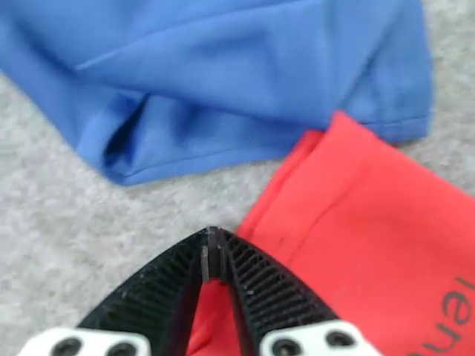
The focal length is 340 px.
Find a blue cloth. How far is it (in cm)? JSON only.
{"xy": [159, 89], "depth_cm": 9.3}
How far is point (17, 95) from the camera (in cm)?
11.5
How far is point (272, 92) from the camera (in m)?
0.094
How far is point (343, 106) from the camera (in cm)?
11.4
